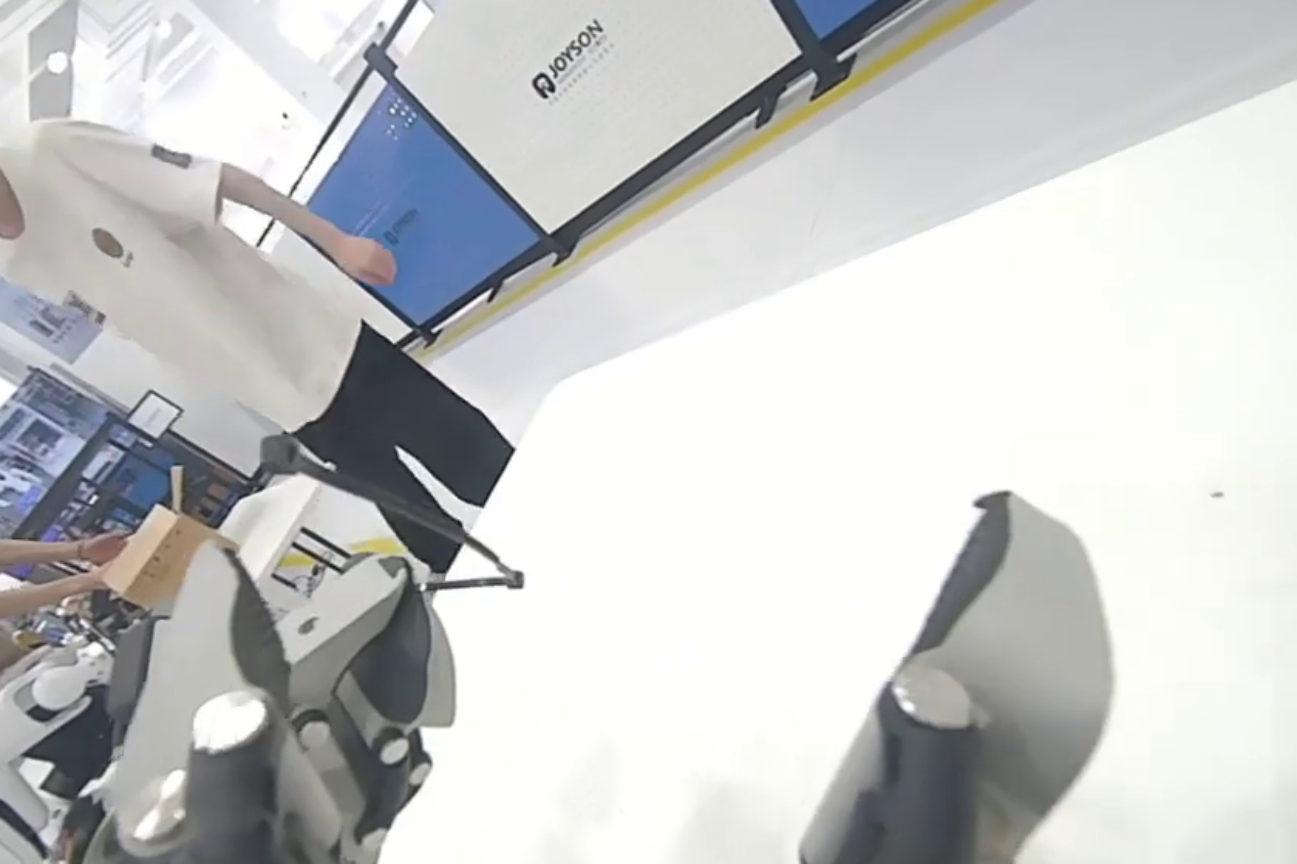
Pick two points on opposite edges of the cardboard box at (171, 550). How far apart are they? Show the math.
True size ≈ 23.6 cm
Endpoints: (131, 601), (197, 520)
Size in pixels = √((197 − 131)² + (601 − 520)²) = 104 px
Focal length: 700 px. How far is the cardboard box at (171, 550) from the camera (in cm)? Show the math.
Depth = focal length × true size / size in pixels = 700 × 23.6 / 104 = 158.8 cm
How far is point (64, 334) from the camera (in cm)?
493.4
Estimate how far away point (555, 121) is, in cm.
267.9
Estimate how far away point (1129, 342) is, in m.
0.299
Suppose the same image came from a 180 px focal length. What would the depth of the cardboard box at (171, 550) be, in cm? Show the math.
Depth = focal length × true size / size in pixels = 180 × 23.6 / 104 = 40.8 cm
